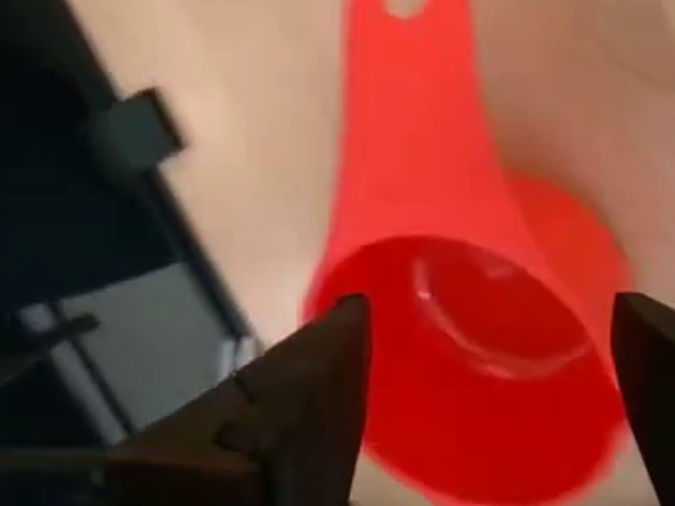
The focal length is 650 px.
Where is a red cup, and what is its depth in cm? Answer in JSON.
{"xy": [460, 387], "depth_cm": 20.1}
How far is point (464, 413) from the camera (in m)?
0.20
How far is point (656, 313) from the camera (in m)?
0.10
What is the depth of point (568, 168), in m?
0.19
